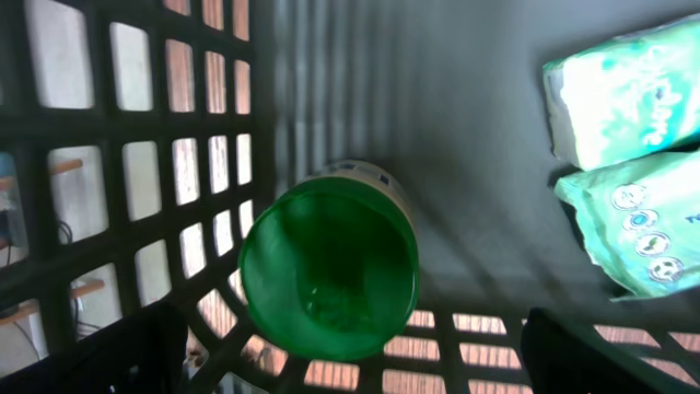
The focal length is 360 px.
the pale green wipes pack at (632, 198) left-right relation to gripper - right
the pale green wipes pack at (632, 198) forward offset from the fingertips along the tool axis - 77 mm
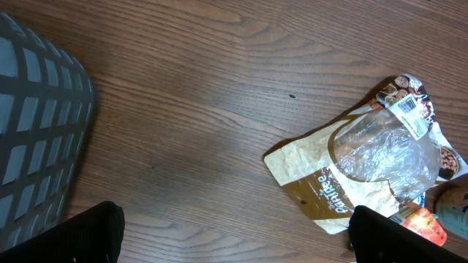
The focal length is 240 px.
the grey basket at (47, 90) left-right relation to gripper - left
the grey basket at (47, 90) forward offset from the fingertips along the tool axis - 105 mm
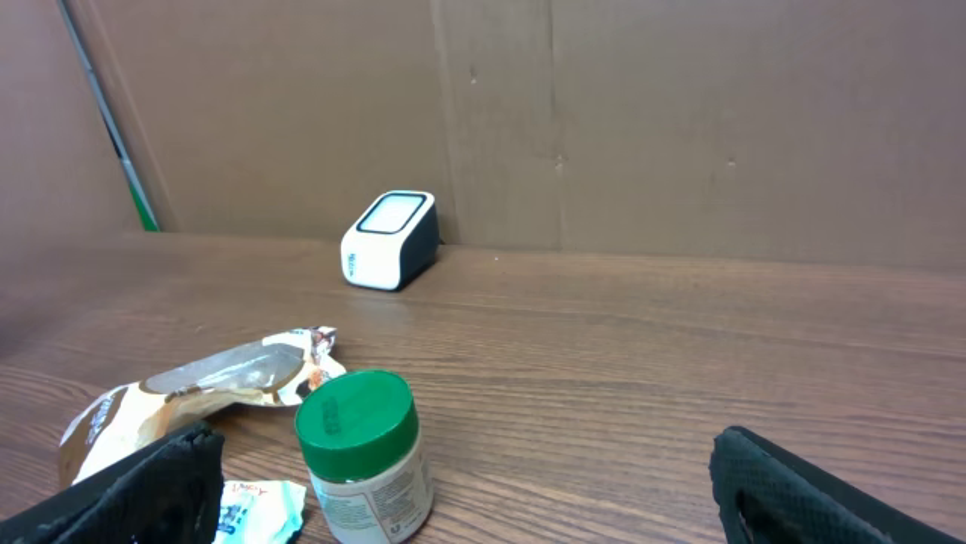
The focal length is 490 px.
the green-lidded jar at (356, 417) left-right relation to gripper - left
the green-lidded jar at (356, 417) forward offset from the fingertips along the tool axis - 136 mm
